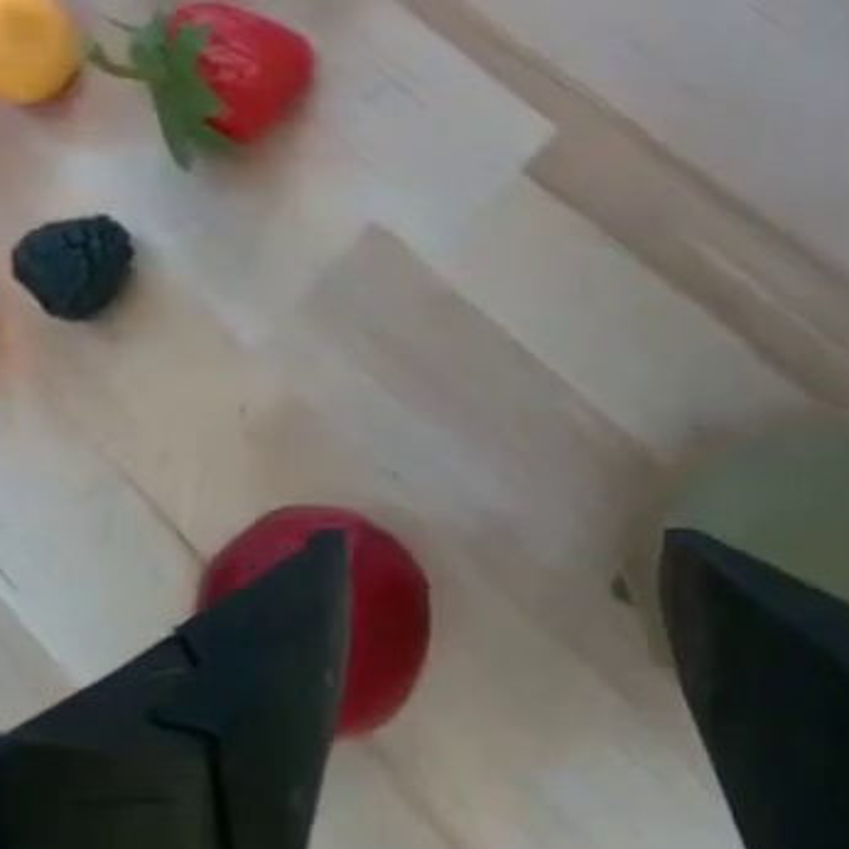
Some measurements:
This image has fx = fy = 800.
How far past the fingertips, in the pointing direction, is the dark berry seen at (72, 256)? 3.7 inches
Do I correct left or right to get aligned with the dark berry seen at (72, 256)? left
